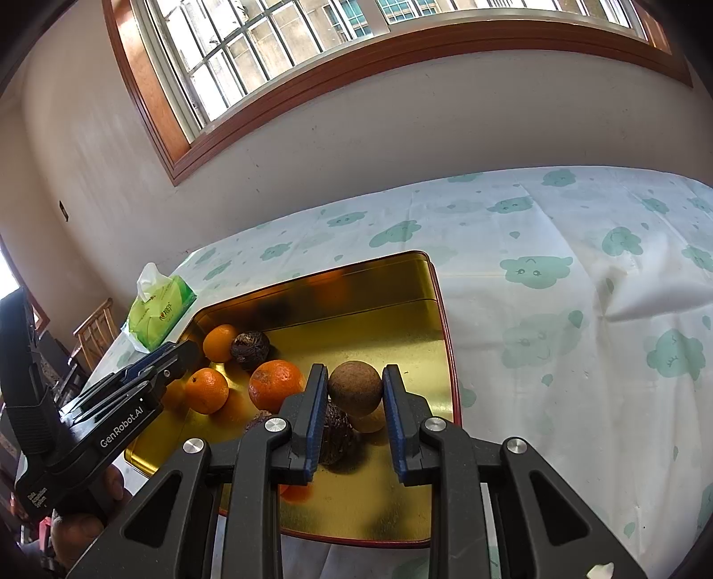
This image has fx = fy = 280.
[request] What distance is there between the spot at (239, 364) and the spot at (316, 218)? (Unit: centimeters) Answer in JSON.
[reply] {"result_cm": 32.0}
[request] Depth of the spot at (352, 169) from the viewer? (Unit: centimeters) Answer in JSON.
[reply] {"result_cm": 56.0}
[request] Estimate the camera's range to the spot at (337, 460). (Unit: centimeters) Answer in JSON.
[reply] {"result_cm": 13.6}
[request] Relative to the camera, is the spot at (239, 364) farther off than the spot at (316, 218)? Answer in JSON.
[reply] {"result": false}
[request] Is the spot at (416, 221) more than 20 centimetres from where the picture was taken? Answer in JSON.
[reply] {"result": true}
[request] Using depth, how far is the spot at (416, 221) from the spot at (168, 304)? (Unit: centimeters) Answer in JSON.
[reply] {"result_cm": 39.4}
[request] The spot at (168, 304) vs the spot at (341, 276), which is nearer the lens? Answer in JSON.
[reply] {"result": "spot at (341, 276)"}
